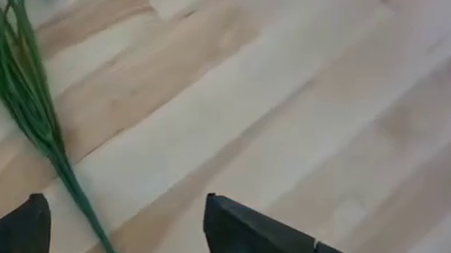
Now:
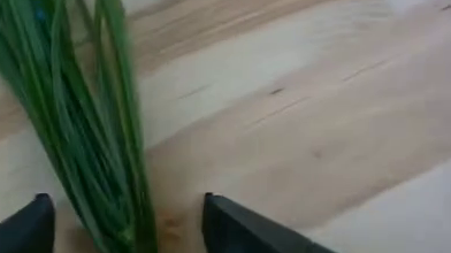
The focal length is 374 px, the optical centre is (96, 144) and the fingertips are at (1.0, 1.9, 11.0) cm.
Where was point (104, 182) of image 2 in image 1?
[33, 112]
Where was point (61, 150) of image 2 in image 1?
[10, 101]
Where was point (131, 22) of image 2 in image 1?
[37, 33]
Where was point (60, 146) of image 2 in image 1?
[9, 97]
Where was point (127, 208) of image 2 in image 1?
[47, 125]
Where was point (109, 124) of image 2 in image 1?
[32, 86]
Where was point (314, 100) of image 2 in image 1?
[130, 65]
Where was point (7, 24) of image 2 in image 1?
out of view
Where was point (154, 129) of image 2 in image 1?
[55, 88]
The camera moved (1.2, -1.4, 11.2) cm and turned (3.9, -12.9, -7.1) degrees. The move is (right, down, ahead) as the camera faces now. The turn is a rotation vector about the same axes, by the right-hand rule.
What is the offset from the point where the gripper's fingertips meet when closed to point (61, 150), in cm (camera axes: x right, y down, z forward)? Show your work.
In image 1: (10, 101)
Lens distortion: small
Without the rotation = (10, 101) rotated by (-3.9, 12.9, 7.1) degrees = (100, 123)
Disparity in x = 100 - 61 = 39 px
Pixels from centre = 100 - 96 = 4 px
Depth = (focal length × move right - pixels from centre × move ahead) / disparity = (374 × 1.2 - 4 × 11.2) / 39 = (448.8 - 44.8) / 39 = 404 / 39 = 10.4 cm
Right of the camera = (x - centre x) × depth / focal length = (61 - 96) × 10.4 / 374 = -1.0 cm
Down from the camera = (y - centre y) × depth / focal length = (150 - 144) × 10.4 / 374 = 0.2 cm
From the fingertips = (right, down, depth) - fingertips = (-1.0, 0.2, 10.4) - (1.0, 1.9, 11.0) = (-2.0, -1.7, -0.6) cm
Between the fingers? no
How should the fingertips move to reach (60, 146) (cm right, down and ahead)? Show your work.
In image 1: (9, 97)
Lens distortion: small
Without the rotation = (9, 97) rotated by (-3.9, 12.9, 7.1) degrees = (100, 119)
Disparity in x = 100 - 60 = 40 px
Pixels from centre = 100 - 96 = 4 px
Depth = (focal length × move right - pixels from centre × move ahead) / disparity = (374 × 1.2 - 4 × 11.2) / 40 = (448.8 - 44.8) / 40 = 404 / 40 = 10.1 cm
Right of the camera = (x - centre x) × depth / focal length = (60 - 96) × 10.1 / 374 = -1.0 cm
Down from the camera = (y - centre y) × depth / focal length = (146 - 144) × 10.1 / 374 = 0.1 cm
From the fingertips = (right, down, depth) - fingertips = (-1.0, 0.1, 10.1) - (1.0, 1.9, 11.0) = (-2.0, -1.8, -0.9) cm
Between the fingers? no
